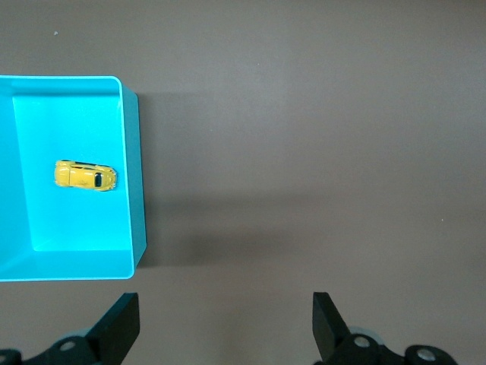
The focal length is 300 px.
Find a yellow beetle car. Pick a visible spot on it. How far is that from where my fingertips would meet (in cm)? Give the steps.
Where the fingertips would meet: pixel (226, 297), depth ≈ 16.4 cm
Yellow beetle car: pixel (74, 174), depth ≈ 50.2 cm
Ahead = object depth − fingertip depth = 50.2 − 16.4 = 33.8 cm
Right of the fingertips ≈ -28.3 cm
Down from the fingertips ≈ -8.2 cm
Distance = √(ahead² + right² + down²) = √(33.8² + (-28.3)² + (-8.2)²) = 44.8 cm
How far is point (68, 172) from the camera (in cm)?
50.2
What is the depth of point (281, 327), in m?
0.62
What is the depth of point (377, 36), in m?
0.52
